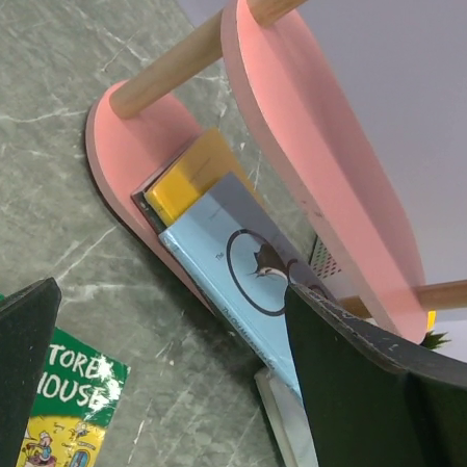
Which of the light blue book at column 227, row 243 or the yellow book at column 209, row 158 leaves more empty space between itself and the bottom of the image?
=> the yellow book
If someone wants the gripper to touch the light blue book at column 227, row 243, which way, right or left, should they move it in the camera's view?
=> right
